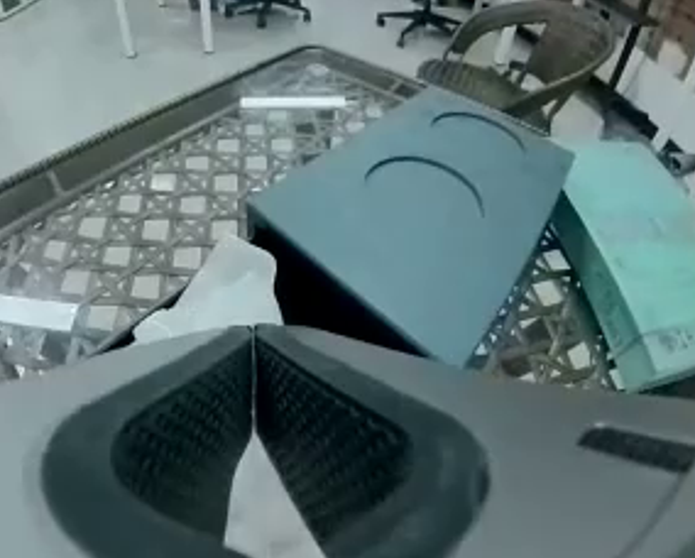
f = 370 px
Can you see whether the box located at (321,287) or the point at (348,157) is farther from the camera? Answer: point at (348,157)
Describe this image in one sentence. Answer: A wrist or hand-held camera looks past a grey gripper with dark textured fingers at a glass-topped lattice table holding a blue-grey box, a mint green box and a crumpled white piece of tissue or paper, with chairs behind.
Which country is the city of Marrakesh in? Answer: Morocco
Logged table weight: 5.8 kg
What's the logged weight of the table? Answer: 5.8 kg
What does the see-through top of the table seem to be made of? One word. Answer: Glass
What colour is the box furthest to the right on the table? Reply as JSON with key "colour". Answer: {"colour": "mint green"}
